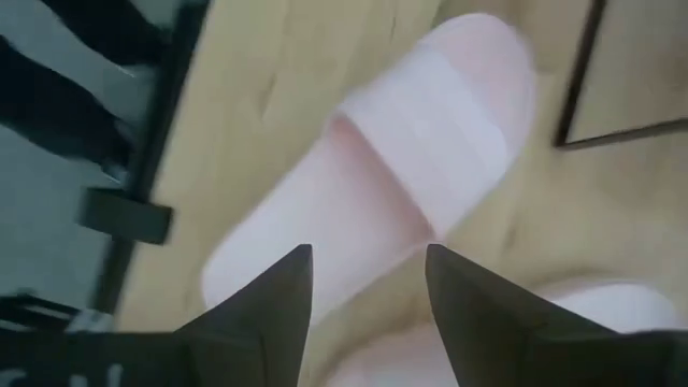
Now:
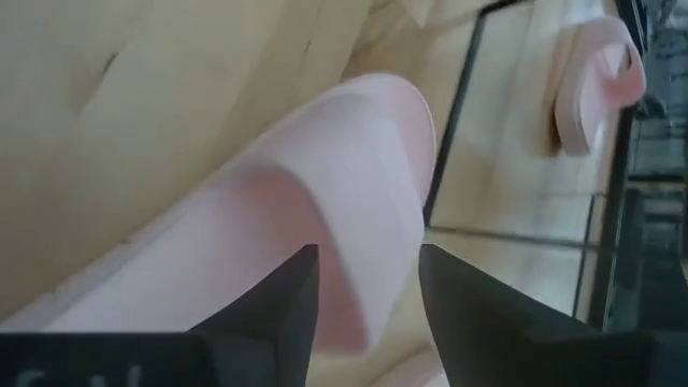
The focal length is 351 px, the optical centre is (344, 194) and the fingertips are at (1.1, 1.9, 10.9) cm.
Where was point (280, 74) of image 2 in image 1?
[375, 50]
